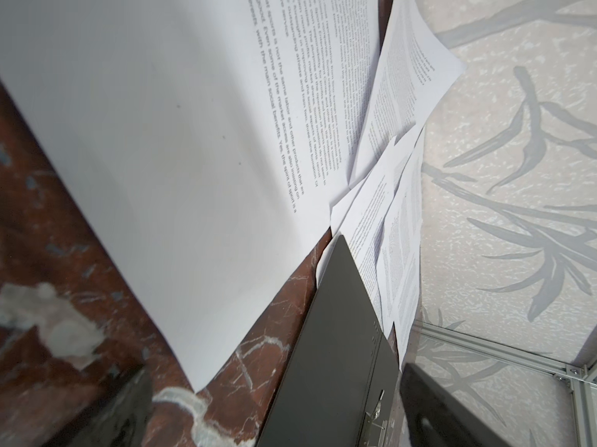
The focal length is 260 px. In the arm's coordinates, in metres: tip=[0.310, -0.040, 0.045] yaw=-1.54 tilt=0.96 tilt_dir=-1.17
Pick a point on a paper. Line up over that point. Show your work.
Paper: pixel (418, 71)
Where the gripper would land: (204, 342)
Error right in the picture: about 0.388 m
Error up in the picture: about 0.219 m
Picture right, in the arm's axes = (cos(yaw), sin(yaw)) = (cos(-1.54), sin(-1.54)) = (0.031, -1.000)
Picture up, in the arm's axes = (-sin(yaw), cos(yaw)) = (1.000, 0.031)
Move = error right * picture right + error up * picture up = 0.388 * (0.031, -1.000) + 0.219 * (1.000, 0.031) = (0.231, -0.381) m
Goal = tip + move = (0.310, -0.040) + (0.231, -0.381) = (0.541, -0.421) m
Distance to move = sqrt(0.231^2 + (-0.381)^2) = 0.446 m
Lined up to begin with (within 0.02 m)? 0.446 >= 0.02, so no
